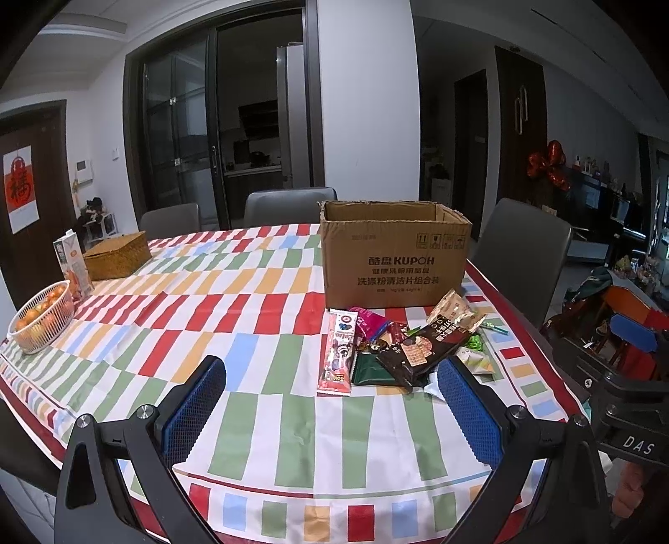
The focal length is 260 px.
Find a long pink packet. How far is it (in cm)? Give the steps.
Position in the image: (337, 352)
Endpoints: (323, 351), (352, 354)
Size in pixels = √((352 - 323)² + (354 - 351)²) = 29 px
True size ≈ 3.7 cm
Distance = focal length × true size / size in pixels = 260 × 3.7 / 29 = 33.2 cm
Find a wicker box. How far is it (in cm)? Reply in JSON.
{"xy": [117, 255], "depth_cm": 55.6}
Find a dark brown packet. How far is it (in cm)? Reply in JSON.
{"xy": [418, 354], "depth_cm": 28.8}
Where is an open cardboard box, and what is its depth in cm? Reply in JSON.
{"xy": [395, 260], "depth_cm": 37.3}
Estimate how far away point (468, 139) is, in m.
2.617
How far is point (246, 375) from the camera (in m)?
0.306
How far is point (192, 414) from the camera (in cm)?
7.2
